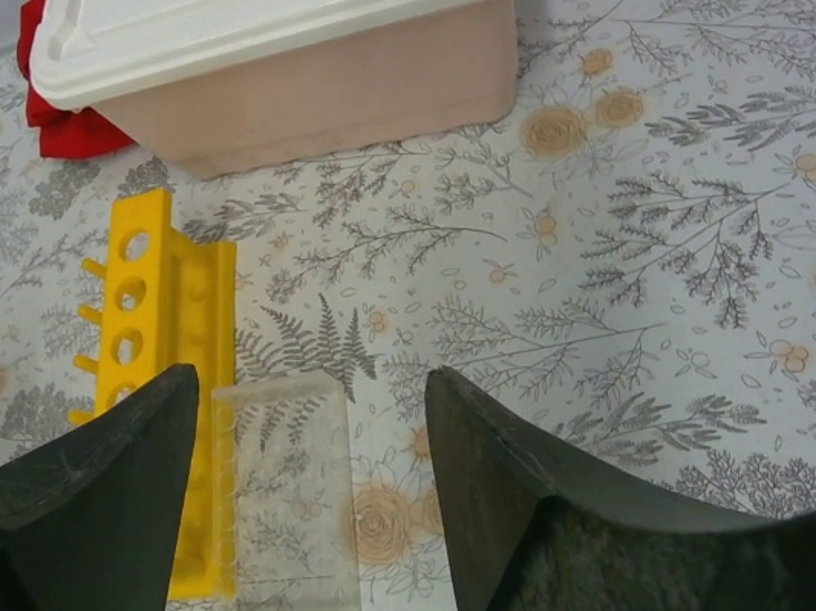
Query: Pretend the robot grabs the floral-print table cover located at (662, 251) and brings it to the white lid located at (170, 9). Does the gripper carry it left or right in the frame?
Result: left
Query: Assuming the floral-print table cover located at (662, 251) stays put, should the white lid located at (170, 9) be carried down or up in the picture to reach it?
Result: down
